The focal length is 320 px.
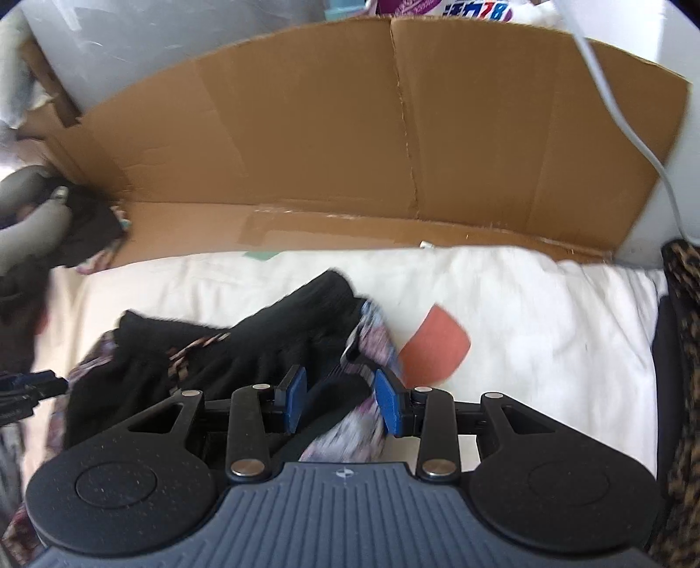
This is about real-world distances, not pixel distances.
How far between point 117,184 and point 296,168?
0.421 metres

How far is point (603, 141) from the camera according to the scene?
0.556 ft

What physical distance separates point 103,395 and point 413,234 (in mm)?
380

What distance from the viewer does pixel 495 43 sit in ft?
0.496

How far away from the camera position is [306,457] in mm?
193

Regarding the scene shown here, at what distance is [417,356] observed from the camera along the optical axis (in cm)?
25.3

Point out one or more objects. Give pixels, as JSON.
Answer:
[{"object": "white cable", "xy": [614, 112]}]

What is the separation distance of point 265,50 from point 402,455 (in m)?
0.351

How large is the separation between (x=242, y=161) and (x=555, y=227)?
35.6 cm

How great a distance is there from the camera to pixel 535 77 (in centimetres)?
15.9

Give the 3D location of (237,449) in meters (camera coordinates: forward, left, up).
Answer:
(0.062, 0.023, -0.033)

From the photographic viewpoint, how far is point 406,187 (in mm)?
309

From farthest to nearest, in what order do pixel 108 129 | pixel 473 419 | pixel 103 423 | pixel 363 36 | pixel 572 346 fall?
pixel 108 129
pixel 103 423
pixel 572 346
pixel 363 36
pixel 473 419

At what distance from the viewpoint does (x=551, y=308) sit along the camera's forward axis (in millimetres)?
229

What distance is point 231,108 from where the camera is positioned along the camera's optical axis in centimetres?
29.0

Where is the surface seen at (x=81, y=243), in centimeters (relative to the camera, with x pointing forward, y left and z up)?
(42.2, 45.7, 9.3)

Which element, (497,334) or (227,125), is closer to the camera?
(497,334)
